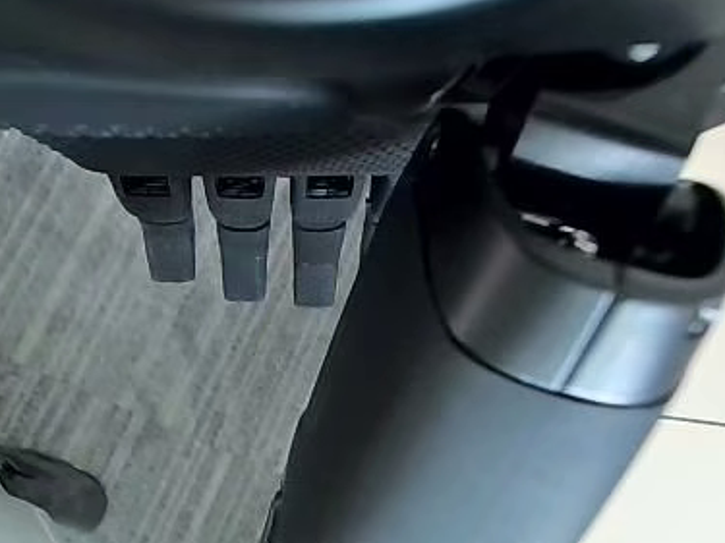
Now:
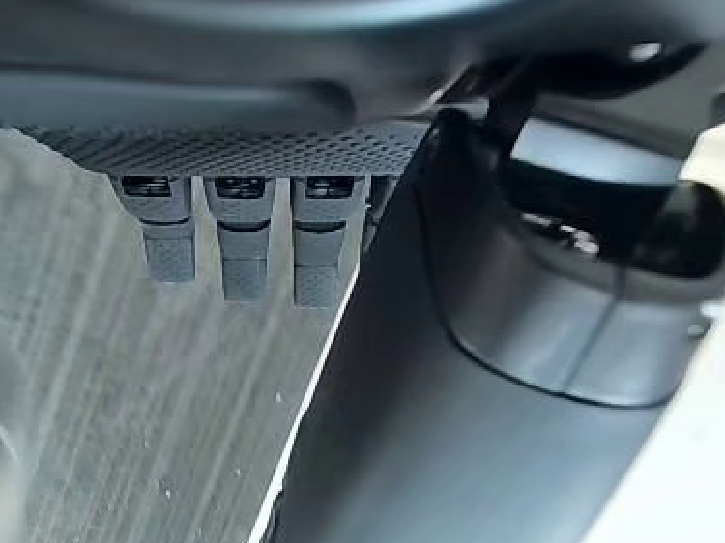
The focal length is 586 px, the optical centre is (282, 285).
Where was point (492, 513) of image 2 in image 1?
on the gripper
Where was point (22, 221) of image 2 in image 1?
[152, 464]
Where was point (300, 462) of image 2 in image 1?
on the gripper
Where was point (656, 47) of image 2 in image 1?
on the gripper
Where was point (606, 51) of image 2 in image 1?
on the gripper
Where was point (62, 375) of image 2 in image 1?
out of view
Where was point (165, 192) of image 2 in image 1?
on the gripper
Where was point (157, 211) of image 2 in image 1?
on the gripper
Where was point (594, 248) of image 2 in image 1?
on the gripper
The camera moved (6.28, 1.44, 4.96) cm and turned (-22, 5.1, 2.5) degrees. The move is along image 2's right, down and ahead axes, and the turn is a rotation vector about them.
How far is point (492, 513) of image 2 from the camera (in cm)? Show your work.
Match in image 1: it moves with the camera, so can't triangulate
Depth ≈ 6.1 cm
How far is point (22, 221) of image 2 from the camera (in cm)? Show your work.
Match in image 1: (152, 464)
Lens distortion: small
Corrected for the turn = (152, 464) rotated by (22, -5.1, -2.5) degrees = (105, 241)
Disparity in x = 105 − 22 = 83 px
Pixels from centre = 105 − 282 = -177 px
Depth = (focal length × move right − pixels from centre × move ahead) ÷ disparity = (586 × 6.28 − (-177) × 4.96) ÷ 83 = (3680.08 − (-877.92)) ÷ 83 = 4558 ÷ 83 = 54.9 cm
